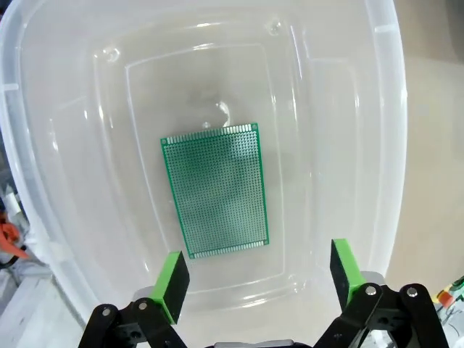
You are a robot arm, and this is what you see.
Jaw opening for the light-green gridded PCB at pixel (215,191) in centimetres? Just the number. 8.1
